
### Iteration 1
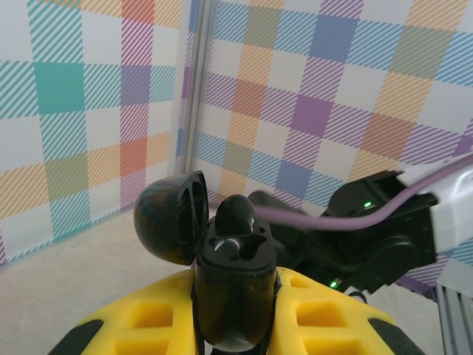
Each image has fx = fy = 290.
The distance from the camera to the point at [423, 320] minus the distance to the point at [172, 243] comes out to 50 cm.

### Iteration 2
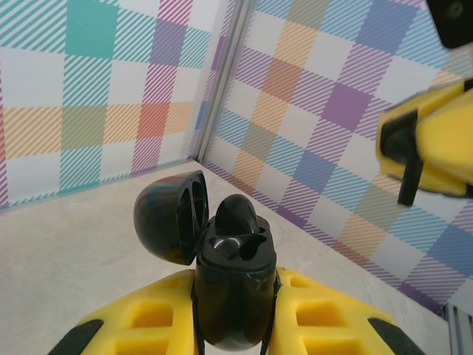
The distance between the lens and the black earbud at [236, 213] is 8 cm.
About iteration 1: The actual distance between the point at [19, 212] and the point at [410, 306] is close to 79 cm.

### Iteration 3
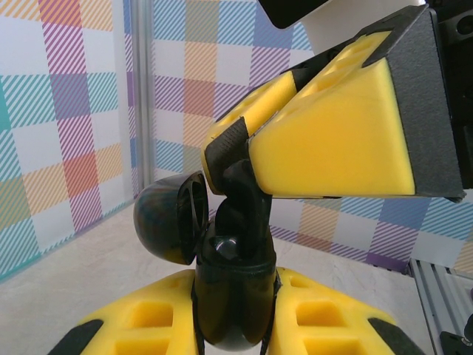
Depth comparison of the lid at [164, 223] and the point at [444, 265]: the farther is the point at [444, 265].
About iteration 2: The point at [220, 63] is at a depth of 79 cm.

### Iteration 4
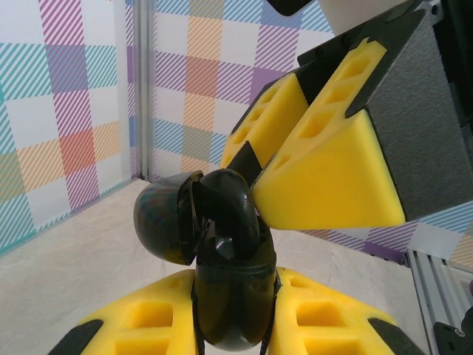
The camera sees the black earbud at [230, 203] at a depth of 7 cm.
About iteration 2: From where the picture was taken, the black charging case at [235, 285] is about 6 cm away.
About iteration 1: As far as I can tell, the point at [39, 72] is 48 cm from the camera.
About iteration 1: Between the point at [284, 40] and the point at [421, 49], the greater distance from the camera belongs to the point at [284, 40].
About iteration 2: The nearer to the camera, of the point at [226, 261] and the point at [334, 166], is the point at [226, 261].
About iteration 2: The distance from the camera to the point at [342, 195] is 72 cm.
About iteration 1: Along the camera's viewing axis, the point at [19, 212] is 53 cm out.
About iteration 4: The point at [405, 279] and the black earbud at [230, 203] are 65 cm apart.
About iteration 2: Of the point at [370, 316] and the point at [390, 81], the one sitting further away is the point at [390, 81].
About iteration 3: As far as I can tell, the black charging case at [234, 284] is 6 cm from the camera.
